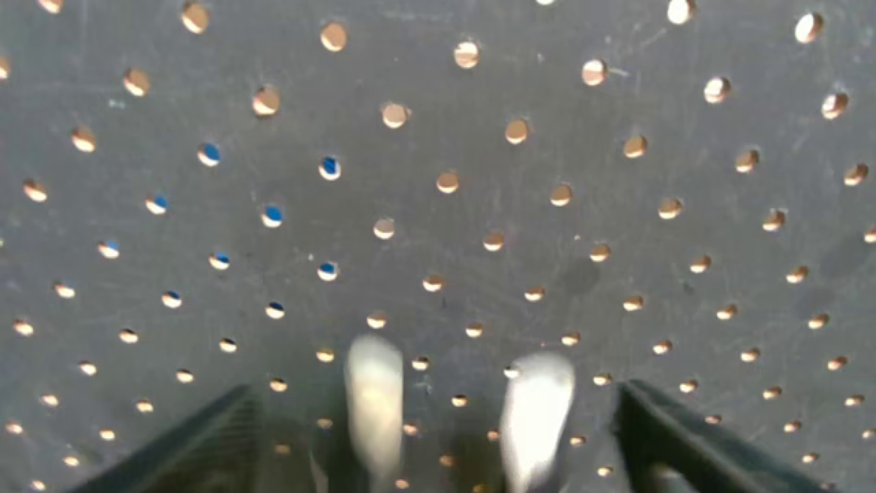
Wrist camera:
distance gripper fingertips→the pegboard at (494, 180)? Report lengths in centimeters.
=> 5.3
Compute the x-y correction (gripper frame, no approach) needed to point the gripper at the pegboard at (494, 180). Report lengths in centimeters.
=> right by 1.3, up by 4.5
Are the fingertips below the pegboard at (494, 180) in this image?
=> yes
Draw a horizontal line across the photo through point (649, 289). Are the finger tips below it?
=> yes
